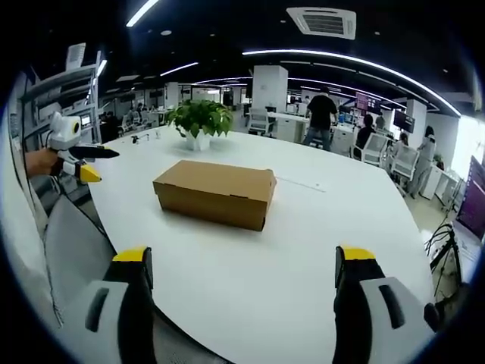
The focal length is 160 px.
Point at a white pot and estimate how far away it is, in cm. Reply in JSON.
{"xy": [201, 143], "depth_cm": 86.8}
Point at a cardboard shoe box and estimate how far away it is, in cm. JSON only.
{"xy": [229, 195], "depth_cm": 33.8}
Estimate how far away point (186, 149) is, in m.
0.907
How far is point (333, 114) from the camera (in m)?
2.264
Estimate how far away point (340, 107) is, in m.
5.019
